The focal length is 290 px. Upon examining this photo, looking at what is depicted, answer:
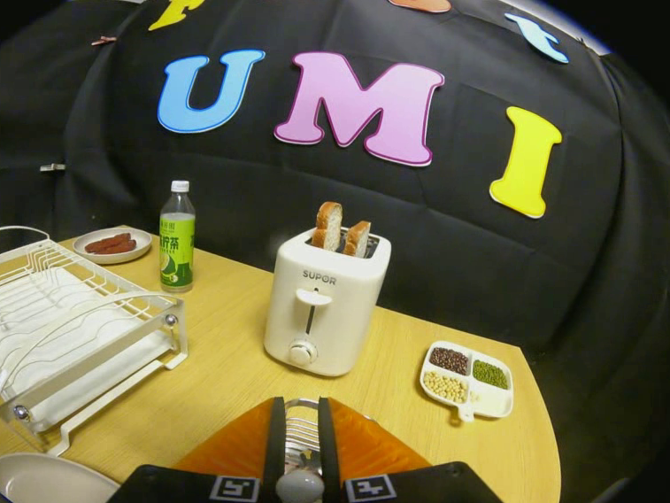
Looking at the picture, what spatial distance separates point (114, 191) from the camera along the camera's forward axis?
685 mm

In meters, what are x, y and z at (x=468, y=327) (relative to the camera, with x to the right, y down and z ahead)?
(0.357, 0.215, 0.682)

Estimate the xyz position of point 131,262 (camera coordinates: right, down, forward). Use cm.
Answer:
(-42.1, 1.4, 49.7)

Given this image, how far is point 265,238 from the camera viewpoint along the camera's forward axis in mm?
659

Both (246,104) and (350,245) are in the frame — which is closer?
(350,245)

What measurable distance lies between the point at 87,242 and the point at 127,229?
0.121 metres

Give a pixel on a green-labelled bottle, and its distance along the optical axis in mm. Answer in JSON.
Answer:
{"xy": [177, 237], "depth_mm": 401}

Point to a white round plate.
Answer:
(50, 488)

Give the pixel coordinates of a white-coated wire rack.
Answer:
(64, 326)

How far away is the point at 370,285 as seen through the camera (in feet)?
0.992

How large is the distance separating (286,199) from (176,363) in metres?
0.454

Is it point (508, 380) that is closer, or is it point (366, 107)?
point (508, 380)

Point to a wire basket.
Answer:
[303, 428]

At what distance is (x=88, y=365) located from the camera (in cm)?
15.9

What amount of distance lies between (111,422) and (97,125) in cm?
98.9

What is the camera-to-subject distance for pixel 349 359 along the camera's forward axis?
329mm

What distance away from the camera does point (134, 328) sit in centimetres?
22.4

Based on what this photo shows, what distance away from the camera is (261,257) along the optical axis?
2.212 ft

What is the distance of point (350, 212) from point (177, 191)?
359mm

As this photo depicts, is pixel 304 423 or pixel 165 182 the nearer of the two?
pixel 304 423

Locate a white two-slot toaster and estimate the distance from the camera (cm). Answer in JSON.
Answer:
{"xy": [325, 308], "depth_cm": 30.1}

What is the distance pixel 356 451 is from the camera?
0.263 ft

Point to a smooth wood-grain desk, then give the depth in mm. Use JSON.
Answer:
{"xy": [227, 370], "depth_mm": 299}
